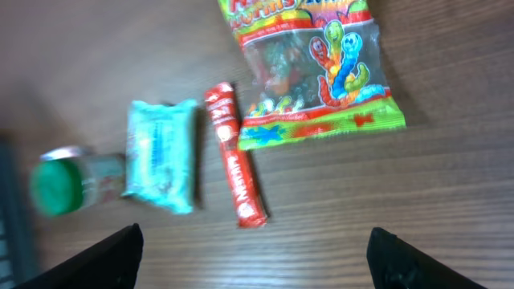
Looking down the gripper's axis, the fingertips are behind the candy bag at (161,124) by 18.9 cm.
Seen from the gripper's frame, the fingertips reach the red stick sachet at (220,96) by moving 3.7 cm left, 0.2 cm up and 19.7 cm forward.
In the photo, the candy bag at (161,124) is found to the left of the gripper.
